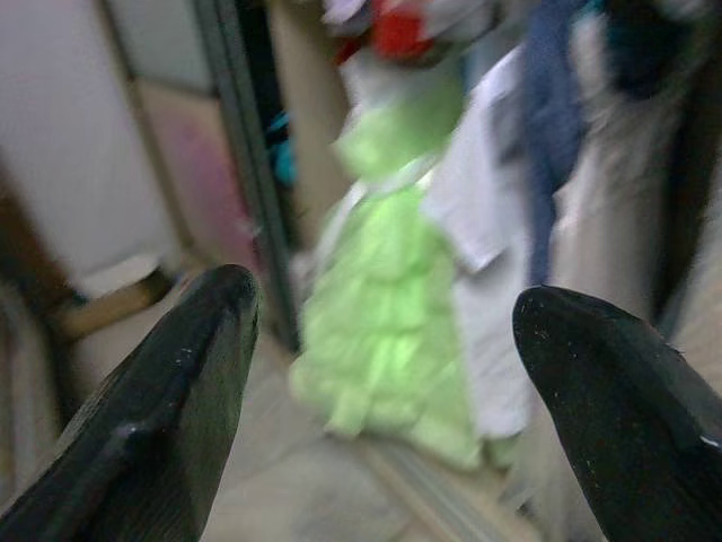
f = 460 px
By my estimate, the spot at pixel (346,496) is 92.6 cm from the camera.
The camera is separated from the spot at pixel (650,133) by 38.6 cm.
The spot at pixel (489,125) appears at a camera distance of 48.5 cm.
Of the pair the spot at pixel (394,208) and the spot at pixel (223,360), the one farther out is the spot at pixel (394,208).
Checking the spot at pixel (516,181) against the spot at pixel (545,153), the farther from the camera turns out to be the spot at pixel (516,181).
